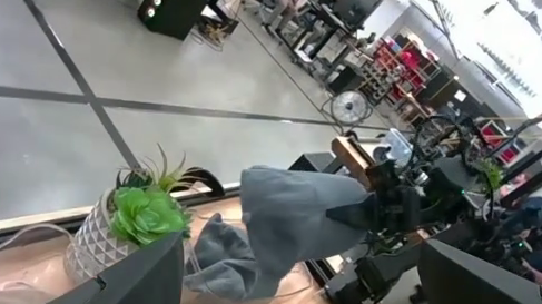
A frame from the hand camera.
Find the left/right offset of the plant at x=148, y=217 relative to the tips of the gripper. Use inches. -> From here, 7.6 inches left.
if the hand moves 33 inches straight ahead, does it still fall short of the plant at x=148, y=217 -> no
